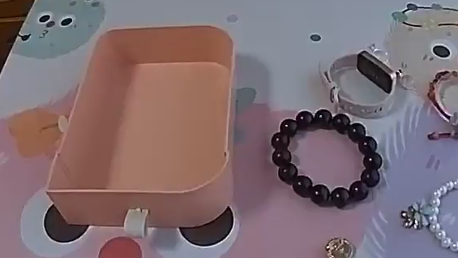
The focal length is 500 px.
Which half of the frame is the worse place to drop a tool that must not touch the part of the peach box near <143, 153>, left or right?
left
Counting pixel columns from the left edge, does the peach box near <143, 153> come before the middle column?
yes
